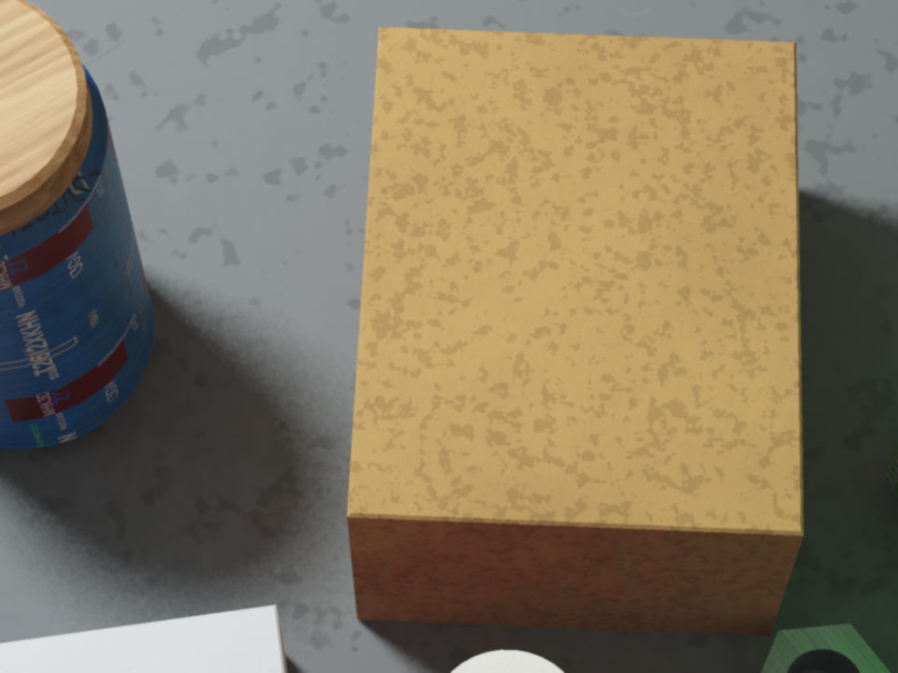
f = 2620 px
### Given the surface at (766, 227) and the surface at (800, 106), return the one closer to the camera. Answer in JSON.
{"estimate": "surface at (766, 227)"}

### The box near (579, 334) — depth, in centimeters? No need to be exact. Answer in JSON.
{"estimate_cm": 64}

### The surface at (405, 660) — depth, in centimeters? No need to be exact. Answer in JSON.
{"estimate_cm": 69}

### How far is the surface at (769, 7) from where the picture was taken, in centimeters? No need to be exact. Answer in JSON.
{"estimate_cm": 77}

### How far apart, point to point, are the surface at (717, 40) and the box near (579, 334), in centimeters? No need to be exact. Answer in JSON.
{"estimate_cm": 9}

